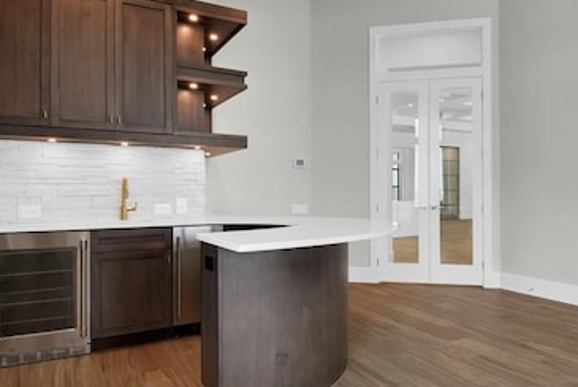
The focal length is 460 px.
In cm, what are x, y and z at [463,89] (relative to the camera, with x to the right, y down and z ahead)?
(209, -124, 521)

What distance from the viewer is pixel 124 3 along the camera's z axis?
3.86 metres

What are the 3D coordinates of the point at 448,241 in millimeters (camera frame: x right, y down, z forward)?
(1939, 579, 5292)

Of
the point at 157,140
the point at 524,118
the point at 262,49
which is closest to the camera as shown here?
the point at 157,140

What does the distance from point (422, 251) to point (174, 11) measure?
366cm

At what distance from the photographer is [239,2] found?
18.0 feet

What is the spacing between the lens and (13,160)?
3.82 metres

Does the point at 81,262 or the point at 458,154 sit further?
the point at 458,154

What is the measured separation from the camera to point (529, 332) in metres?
3.43

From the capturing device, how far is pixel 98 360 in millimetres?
3310

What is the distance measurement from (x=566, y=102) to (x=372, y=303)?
2837 mm

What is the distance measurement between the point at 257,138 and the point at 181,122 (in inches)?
50.3

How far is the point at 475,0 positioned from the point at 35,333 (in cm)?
534

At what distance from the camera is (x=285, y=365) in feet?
7.97

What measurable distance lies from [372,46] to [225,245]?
414 cm

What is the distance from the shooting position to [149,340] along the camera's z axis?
3676 mm

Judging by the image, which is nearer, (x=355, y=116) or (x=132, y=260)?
(x=132, y=260)

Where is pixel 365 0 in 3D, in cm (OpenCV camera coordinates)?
(97, -240, 561)

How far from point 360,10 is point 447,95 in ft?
5.04

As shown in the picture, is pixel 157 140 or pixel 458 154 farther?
pixel 458 154

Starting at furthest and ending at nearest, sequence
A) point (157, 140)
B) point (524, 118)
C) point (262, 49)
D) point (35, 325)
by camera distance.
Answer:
1. point (262, 49)
2. point (524, 118)
3. point (157, 140)
4. point (35, 325)

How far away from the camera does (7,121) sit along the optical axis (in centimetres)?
354

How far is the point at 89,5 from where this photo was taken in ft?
12.3
